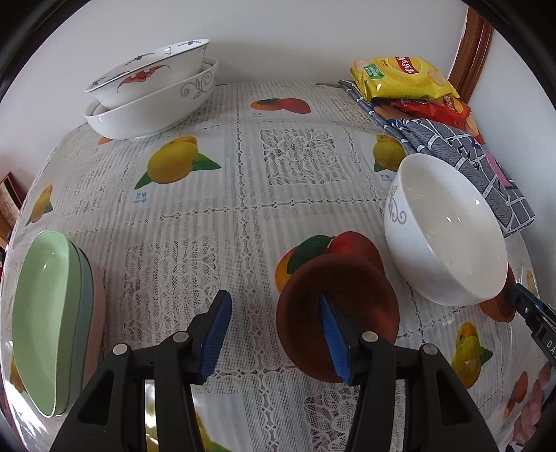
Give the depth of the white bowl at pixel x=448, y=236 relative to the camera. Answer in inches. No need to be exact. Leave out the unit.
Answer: 6
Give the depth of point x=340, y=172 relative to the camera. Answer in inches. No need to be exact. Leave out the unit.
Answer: 8
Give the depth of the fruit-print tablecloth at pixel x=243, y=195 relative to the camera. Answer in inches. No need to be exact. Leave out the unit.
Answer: 7
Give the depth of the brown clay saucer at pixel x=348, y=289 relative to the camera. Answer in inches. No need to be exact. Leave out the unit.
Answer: 5
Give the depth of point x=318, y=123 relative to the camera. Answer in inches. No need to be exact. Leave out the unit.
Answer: 9
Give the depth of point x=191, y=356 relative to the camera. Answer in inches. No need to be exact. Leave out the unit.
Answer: 3
